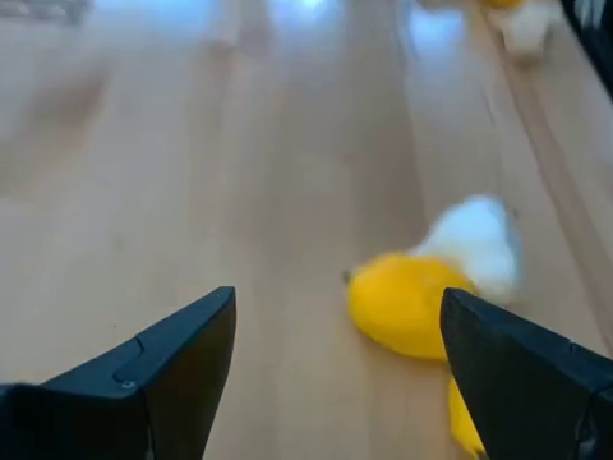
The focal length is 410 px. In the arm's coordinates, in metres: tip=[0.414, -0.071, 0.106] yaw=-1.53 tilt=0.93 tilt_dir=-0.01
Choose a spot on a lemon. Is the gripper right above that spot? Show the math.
Lemon: at (402, 304)
Going straight down, the gripper lands at: (307, 400)
Offset right in the image ≈ 0.043 m
Offset up in the image ≈ 0.036 m
Image right, in the arm's axes = (cos(yaw), sin(yaw)) = (cos(-1.53), sin(-1.53)) = (0.041, -0.999)
Image up, in the arm's axes = (-sin(yaw), cos(yaw)) = (0.999, 0.041)
Move = offset right · image right + offset up · image up = 0.043 · (0.041, -0.999) + 0.036 · (0.999, 0.041) = (0.038, -0.041) m
New position = tip + move = (0.414, -0.071) + (0.038, -0.041) = (0.452, -0.112) m
Length of the move = √(0.038² + (-0.041)²) = 0.056 m
Lined up (within 0.02 m)? 0.056 ≥ 0.02, so no
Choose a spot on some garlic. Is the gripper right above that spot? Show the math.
Garlic: at (473, 243)
Going straight down, the gripper lands at: (307, 400)
Offset right in the image ≈ 0.081 m
Offset up in the image ≈ 0.068 m
Image right, in the arm's axes = (cos(yaw), sin(yaw)) = (cos(-1.53), sin(-1.53)) = (0.041, -0.999)
Image up, in the arm's axes = (-sin(yaw), cos(yaw)) = (0.999, 0.041)
Move = offset right · image right + offset up · image up = 0.081 · (0.041, -0.999) + 0.068 · (0.999, 0.041) = (0.071, -0.078) m
New position = tip + move = (0.414, -0.071) + (0.071, -0.078) = (0.485, -0.149) m
Length of the move = √(0.071² + (-0.078)²) = 0.105 m
Lined up (within 0.02 m)? 0.105 ≥ 0.02, so no
